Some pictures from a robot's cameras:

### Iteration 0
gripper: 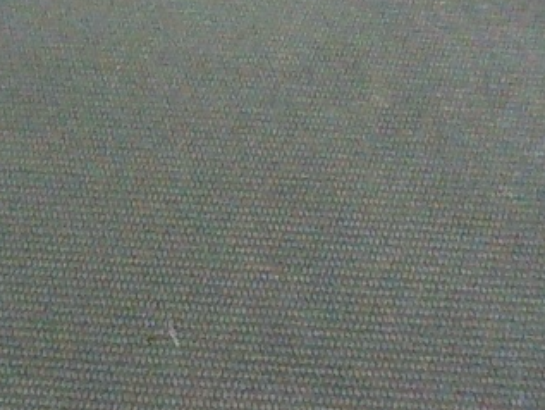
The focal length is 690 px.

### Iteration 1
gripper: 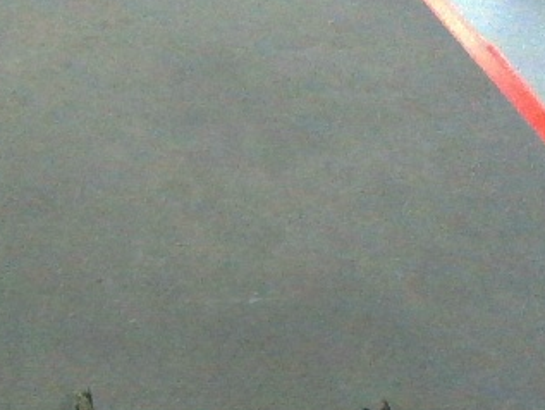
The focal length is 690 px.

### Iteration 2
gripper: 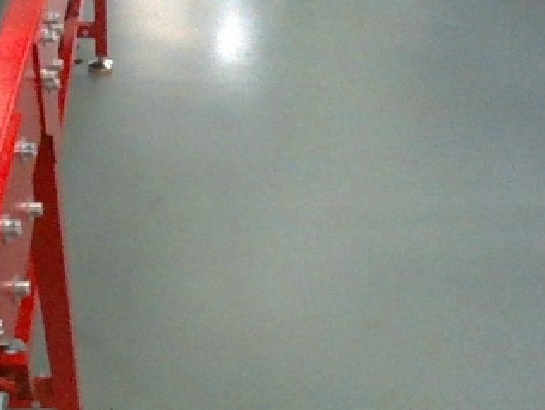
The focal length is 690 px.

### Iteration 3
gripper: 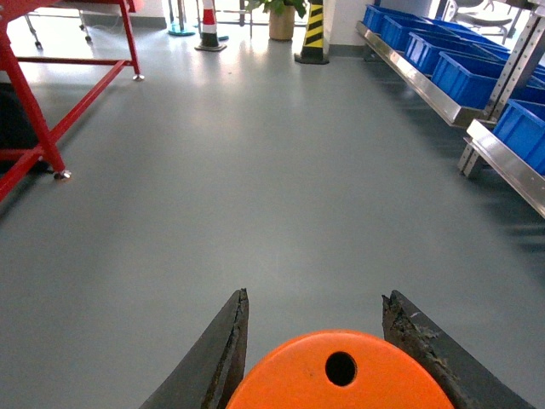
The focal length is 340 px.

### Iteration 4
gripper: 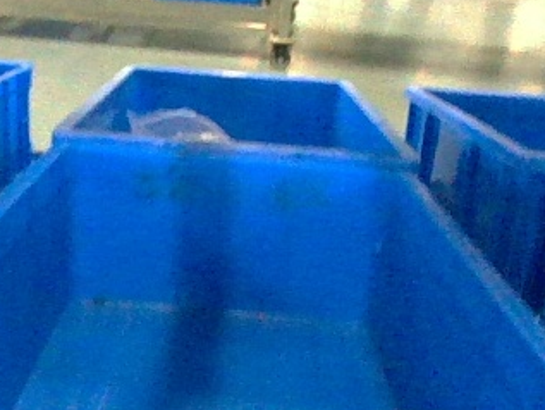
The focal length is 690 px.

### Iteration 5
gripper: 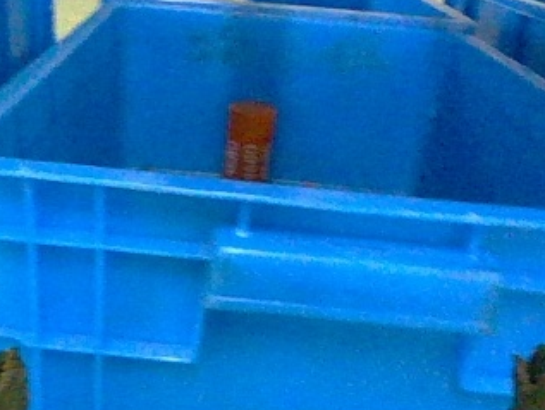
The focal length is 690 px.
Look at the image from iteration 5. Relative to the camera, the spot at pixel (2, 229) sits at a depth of 249 millimetres.
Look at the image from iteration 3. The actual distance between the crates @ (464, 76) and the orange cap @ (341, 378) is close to 2048 millimetres.
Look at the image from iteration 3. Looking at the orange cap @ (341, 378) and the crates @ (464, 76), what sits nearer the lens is the orange cap.
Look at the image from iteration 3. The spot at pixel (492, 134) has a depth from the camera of 1502 millimetres.
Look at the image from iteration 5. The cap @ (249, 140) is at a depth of 637 millimetres.
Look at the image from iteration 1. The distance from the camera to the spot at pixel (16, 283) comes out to 369 millimetres.
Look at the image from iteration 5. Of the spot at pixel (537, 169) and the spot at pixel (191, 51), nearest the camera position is the spot at pixel (537, 169).
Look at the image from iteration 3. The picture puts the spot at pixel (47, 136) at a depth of 1540 millimetres.
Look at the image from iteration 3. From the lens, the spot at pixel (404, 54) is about 2425 millimetres away.
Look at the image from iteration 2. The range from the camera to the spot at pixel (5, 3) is 645 millimetres.
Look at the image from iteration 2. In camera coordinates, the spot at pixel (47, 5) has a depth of 682 millimetres.
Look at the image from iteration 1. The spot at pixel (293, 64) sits 664 millimetres from the camera.
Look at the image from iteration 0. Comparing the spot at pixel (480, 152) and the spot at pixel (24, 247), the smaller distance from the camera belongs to the spot at pixel (24, 247).
